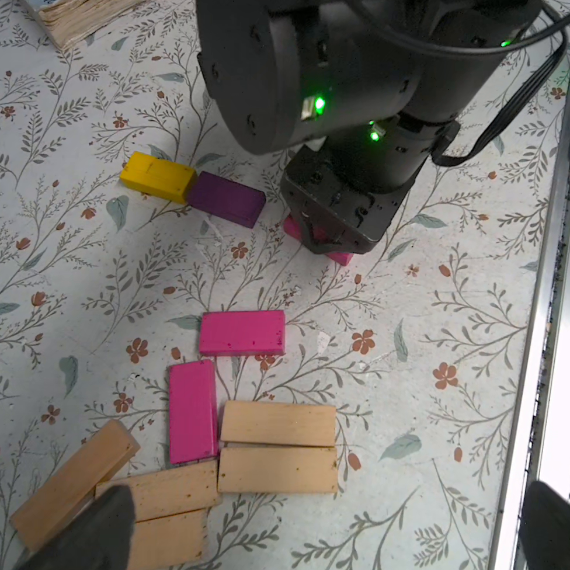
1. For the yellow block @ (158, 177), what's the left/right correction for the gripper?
Roughly 14.1 centimetres left for the yellow block @ (158, 177).
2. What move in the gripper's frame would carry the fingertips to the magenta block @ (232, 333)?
The fingertips will meet the magenta block @ (232, 333) after a gripper-frame move of 6.5 centimetres left, 7.2 centimetres down and 17.3 centimetres forward.
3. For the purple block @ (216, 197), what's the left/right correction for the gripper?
Roughly 8.9 centimetres left for the purple block @ (216, 197).
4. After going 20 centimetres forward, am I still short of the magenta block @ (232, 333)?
no
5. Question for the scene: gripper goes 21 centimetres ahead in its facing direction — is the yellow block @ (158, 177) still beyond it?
yes
